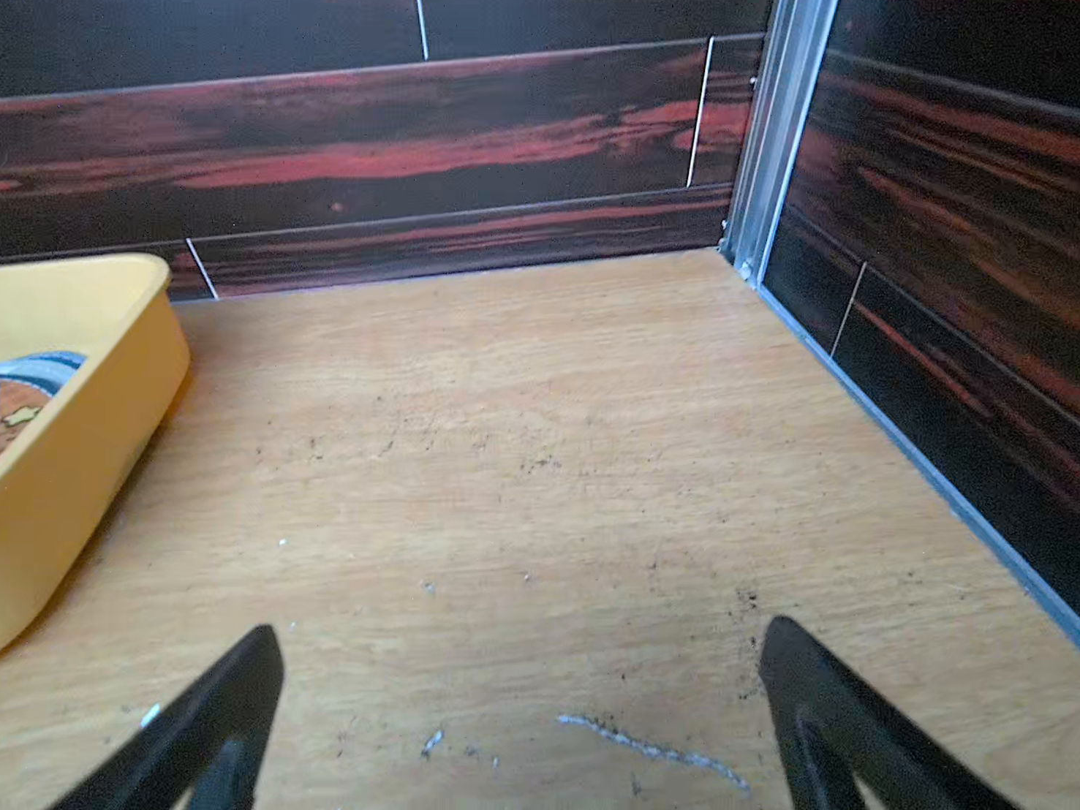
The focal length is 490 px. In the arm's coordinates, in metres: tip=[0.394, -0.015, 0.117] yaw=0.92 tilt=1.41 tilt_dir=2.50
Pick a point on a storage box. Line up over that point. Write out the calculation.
Storage box: pixel (28, 509)
Where the gripper would land: below the picture
Offset right in the picture ≈ -0.194 m
Offset up in the picture ≈ 0.078 m
Picture right, in the arm's axes = (cos(yaw), sin(yaw)) = (cos(0.92), sin(0.92)) = (0.606, 0.796)
Picture up, in the arm's axes = (-sin(yaw), cos(yaw)) = (-0.796, 0.606)
Move = offset right × picture right + offset up × picture up = -0.194 × (0.606, 0.796) + 0.078 × (-0.796, 0.606) = (-0.180, -0.107) m
Target = tip + move = (0.394, -0.015) + (-0.180, -0.107) = (0.214, -0.122) m
Distance to move = √((-0.180)² + (-0.107)²) = 0.209 m
Lined up before the move (within 0.02 m)? 0.209 ≥ 0.02, so no
